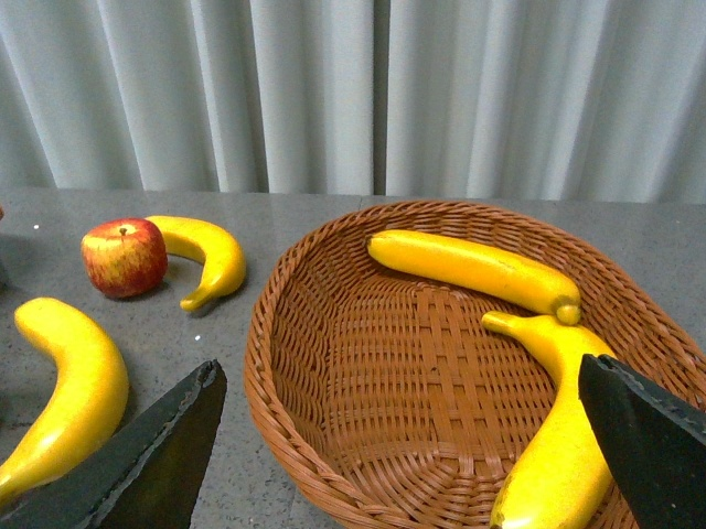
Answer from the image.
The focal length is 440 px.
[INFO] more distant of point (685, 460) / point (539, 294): Point (539, 294).
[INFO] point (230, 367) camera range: 32.6 cm.
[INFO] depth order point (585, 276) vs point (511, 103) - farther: Point (511, 103).
